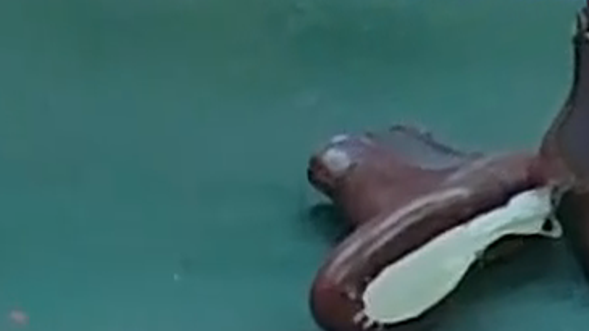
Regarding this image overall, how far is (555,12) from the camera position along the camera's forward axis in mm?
1341

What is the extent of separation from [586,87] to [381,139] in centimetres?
14.0

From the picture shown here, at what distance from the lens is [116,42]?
1.30 m

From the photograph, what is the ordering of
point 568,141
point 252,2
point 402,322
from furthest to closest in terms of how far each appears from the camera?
point 252,2 > point 568,141 > point 402,322

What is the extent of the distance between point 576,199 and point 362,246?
0.686 feet

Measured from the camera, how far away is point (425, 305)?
0.72 m

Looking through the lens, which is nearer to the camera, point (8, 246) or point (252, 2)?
point (8, 246)

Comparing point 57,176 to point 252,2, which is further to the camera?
point 252,2

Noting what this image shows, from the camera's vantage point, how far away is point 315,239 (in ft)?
2.63

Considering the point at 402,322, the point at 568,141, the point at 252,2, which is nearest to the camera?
the point at 402,322

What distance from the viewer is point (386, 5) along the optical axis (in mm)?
1327

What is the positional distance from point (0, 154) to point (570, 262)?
0.40 metres

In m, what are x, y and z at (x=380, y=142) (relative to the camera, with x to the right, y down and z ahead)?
(0.058, -0.016, 0.854)

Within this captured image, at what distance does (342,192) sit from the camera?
0.81 m

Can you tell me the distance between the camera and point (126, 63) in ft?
4.27

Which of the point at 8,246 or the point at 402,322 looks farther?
the point at 8,246

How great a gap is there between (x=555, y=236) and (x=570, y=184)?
3.6cm

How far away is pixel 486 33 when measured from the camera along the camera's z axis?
4.347 feet

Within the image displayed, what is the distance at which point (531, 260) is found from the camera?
2.717 ft

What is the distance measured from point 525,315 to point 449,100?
0.56m

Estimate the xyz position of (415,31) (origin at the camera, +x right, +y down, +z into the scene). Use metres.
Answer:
(0.128, -0.143, 1.329)

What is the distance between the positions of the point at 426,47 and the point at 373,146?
488mm

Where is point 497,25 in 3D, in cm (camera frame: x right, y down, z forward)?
(21.6, -15.0, 134.1)
